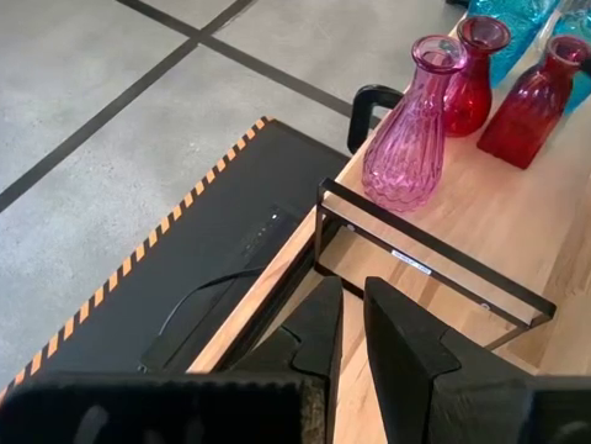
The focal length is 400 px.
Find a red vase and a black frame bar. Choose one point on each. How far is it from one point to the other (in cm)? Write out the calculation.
Red vase: pixel (525, 119), depth: about 34.3 cm
Black frame bar: pixel (482, 270), depth: about 29.6 cm
Offset in the image plane: about 13.8 cm
Depth offset = 34.3 - 29.6 = 4.7 cm
Distance = sqrt(offset in the image plane^2 + depth offset^2) = sqrt(13.8^2 + 4.7^2) = 14.6 cm
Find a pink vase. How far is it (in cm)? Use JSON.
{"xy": [402, 160], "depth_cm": 31.0}
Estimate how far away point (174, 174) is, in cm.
158.5
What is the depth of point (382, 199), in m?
0.345
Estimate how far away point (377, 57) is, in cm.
194.0
